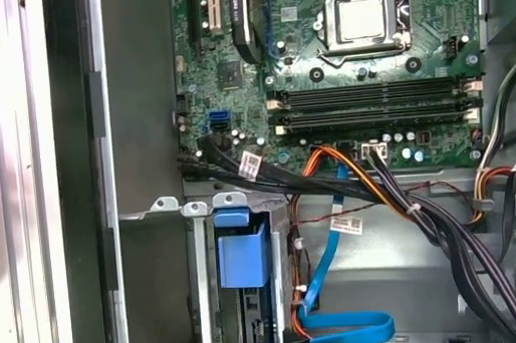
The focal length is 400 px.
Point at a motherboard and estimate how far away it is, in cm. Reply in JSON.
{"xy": [299, 58], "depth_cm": 32.5}
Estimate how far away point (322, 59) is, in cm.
32.1
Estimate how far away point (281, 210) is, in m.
0.246
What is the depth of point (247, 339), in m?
0.206
